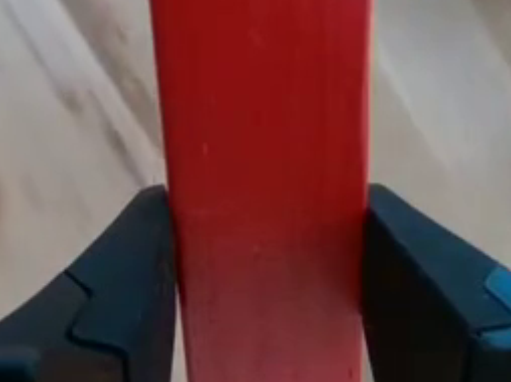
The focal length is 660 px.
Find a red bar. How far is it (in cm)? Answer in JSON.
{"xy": [260, 123], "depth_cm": 8.8}
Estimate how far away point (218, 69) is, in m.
0.09
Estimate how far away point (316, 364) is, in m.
0.10
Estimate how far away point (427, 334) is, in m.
0.07
